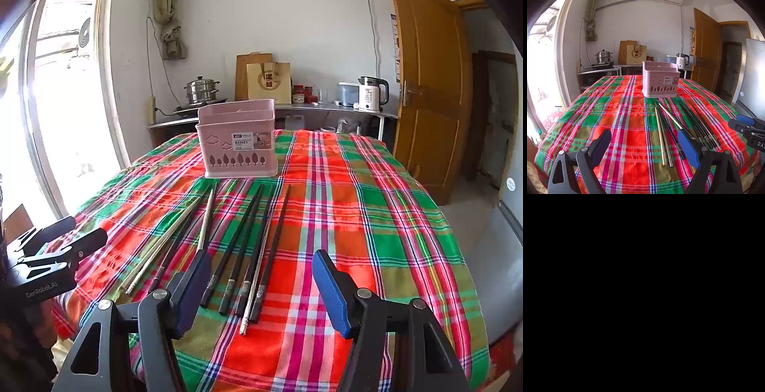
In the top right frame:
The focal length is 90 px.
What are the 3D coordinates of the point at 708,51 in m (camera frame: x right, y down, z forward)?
(1.135, -0.941, 1.129)

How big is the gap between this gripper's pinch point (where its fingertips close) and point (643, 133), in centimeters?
8.3

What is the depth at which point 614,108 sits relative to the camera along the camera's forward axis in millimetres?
288

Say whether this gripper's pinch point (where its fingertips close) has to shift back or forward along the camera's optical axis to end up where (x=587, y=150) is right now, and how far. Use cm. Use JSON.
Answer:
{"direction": "back", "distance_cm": 6.9}

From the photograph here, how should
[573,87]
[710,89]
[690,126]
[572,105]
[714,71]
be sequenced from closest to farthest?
1. [690,126]
2. [572,105]
3. [573,87]
4. [714,71]
5. [710,89]

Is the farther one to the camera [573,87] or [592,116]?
[573,87]

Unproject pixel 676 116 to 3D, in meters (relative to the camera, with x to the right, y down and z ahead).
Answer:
(0.097, 0.036, 0.268)

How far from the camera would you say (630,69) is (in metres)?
1.515

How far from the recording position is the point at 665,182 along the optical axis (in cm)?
10.7

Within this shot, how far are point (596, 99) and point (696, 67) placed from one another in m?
1.529

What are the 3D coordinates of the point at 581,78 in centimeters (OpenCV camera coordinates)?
(-105.5, -44.3, 121.9)

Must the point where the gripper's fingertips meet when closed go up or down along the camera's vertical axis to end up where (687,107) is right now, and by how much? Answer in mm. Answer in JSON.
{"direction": "up", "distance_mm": 25}

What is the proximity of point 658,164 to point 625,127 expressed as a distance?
0.397 ft

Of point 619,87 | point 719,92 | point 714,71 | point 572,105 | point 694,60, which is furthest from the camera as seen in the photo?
point 719,92

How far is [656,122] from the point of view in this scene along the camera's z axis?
0.241 meters

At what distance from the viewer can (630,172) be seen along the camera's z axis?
0.403 feet

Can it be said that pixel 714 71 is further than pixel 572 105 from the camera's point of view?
Yes

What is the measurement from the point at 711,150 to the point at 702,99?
0.889 feet

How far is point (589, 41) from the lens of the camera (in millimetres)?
1204

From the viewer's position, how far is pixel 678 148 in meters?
0.168

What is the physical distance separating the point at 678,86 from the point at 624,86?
0.312 m

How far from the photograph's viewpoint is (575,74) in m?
1.053

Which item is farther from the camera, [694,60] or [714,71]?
[714,71]

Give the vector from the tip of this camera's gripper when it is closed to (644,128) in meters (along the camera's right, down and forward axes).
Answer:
(0.000, 0.024, 0.092)

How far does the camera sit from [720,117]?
0.858 feet

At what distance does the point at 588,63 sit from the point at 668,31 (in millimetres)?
1650

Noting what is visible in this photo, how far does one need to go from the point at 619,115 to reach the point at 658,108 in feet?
0.411
